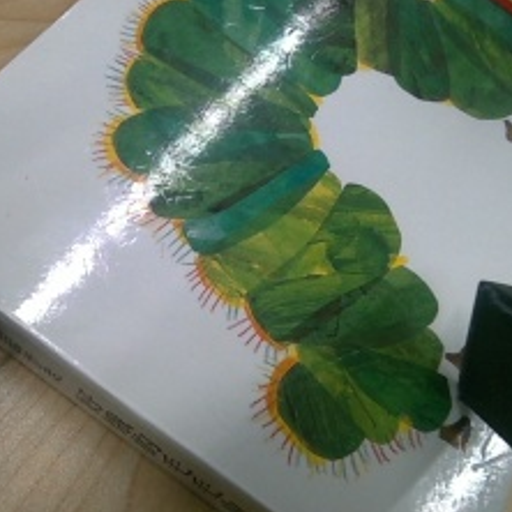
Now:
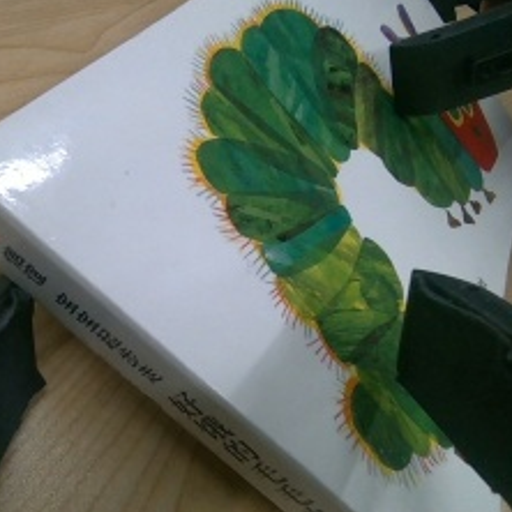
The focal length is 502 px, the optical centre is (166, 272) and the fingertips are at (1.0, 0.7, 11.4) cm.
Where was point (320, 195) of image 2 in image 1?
[283, 144]
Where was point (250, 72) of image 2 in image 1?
[198, 20]
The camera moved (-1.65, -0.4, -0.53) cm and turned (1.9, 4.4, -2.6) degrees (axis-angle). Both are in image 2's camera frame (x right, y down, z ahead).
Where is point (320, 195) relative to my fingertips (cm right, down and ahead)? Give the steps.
Same point in image 1: (283, 144)
Lens distortion: small
Without the rotation = (283, 144) rotated by (-1.9, -4.4, 2.6) degrees = (247, 168)
Disparity in x = 247 - 320 = -73 px
Pixels from centre = 247 - 166 = 81 px
Depth = (focal length * move right - pixels from centre * move ahead) / disparity = (502 * (-1.65) - 81 * (-0.53)) / (-73) = (-828.3 - (-42.93)) / (-73) = -785.37 / (-73) = 10.8 cm
Right of the camera = (x - centre x) * depth / focal length = (320 - 166) * 10.8 / 502 = 3.3 cm
Down from the camera = (y - centre y) * depth / focal length = (195 - 272) * 10.8 / 502 = -1.7 cm
From the fingertips = (right, down, depth) - fingertips = (3.3, -1.7, 10.8) - (1.0, 0.7, 11.4) = (2.3, -2.4, -0.6) cm
Would the fingertips close on that exact spot? no
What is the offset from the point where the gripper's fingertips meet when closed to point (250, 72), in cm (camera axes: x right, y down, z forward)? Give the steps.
Same point in image 1: (198, 20)
Lens distortion: small
Without the rotation = (198, 20) rotated by (-1.9, -4.4, 2.6) degrees = (170, 42)
Disparity in x = 170 - 250 = -80 px
Pixels from centre = 170 - 166 = 4 px
Depth = (focal length * move right - pixels from centre * move ahead) / disparity = (502 * (-1.65) - 4 * (-0.53)) / (-80) = (-828.3 - (-2.12)) / (-80) = -826.18 / (-80) = 10.3 cm
Right of the camera = (x - centre x) * depth / focal length = (250 - 166) * 10.3 / 502 = 1.7 cm
Down from the camera = (y - centre y) * depth / focal length = (72 - 272) * 10.3 / 502 = -4.1 cm
From the fingertips = (right, down, depth) - fingertips = (1.7, -4.1, 10.3) - (1.0, 0.7, 11.4) = (0.7, -4.8, -1.1) cm
Would the fingertips close on that exact spot? no
